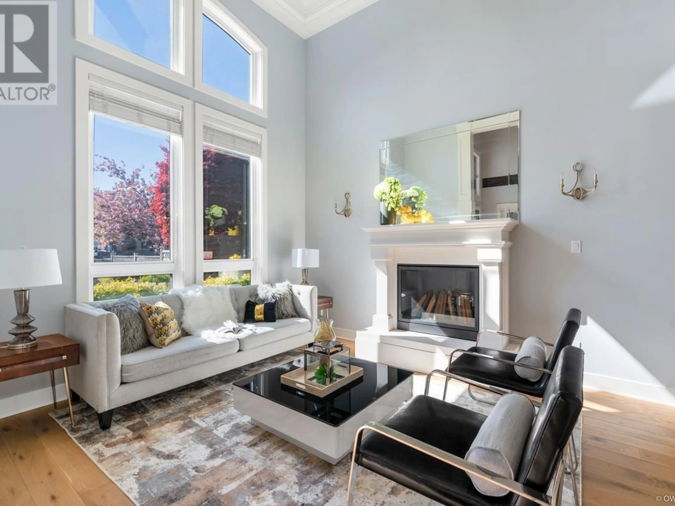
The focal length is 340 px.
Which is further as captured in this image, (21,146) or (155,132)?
(155,132)

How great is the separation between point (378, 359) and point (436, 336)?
2.21 feet

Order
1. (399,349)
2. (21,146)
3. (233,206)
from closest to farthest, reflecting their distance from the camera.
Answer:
(21,146)
(399,349)
(233,206)

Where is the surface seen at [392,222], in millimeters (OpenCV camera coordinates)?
(666, -370, 4037)

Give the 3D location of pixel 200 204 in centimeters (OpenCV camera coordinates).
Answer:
(-153, -55, 383)

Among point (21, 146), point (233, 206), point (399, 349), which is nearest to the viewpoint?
point (21, 146)

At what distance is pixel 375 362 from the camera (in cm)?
326

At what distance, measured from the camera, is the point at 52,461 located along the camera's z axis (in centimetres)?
200

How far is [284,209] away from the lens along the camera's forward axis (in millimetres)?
4815

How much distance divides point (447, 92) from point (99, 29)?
3.47 metres

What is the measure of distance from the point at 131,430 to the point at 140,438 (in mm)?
150

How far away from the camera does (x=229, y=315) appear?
362cm

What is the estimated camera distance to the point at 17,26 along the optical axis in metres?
2.73

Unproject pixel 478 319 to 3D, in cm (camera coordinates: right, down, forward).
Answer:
(143, 67, 336)

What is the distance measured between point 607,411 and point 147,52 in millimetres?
5253

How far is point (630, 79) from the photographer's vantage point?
2756 millimetres

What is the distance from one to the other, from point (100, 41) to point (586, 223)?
4636mm

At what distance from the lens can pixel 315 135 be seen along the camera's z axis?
5007 mm

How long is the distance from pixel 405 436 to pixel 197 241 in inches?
127

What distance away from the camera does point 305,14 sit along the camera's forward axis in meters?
4.80

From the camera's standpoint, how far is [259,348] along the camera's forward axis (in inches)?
131

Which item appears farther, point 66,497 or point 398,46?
point 398,46

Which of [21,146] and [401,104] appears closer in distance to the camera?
[21,146]
